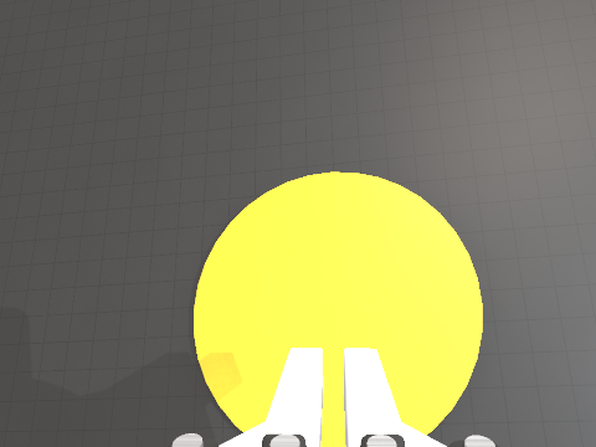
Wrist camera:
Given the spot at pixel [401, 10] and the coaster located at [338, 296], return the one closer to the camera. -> The coaster located at [338, 296].
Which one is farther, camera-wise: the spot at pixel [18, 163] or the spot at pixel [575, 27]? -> The spot at pixel [18, 163].
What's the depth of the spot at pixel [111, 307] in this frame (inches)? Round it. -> 8 inches.
